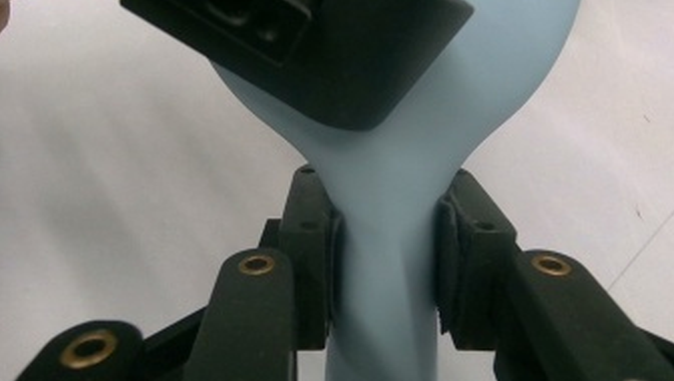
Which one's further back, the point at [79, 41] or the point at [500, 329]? point at [79, 41]
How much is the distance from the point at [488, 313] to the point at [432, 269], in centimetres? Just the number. 1.5
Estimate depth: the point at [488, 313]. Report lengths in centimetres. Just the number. 7.6
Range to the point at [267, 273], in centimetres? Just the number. 6.7
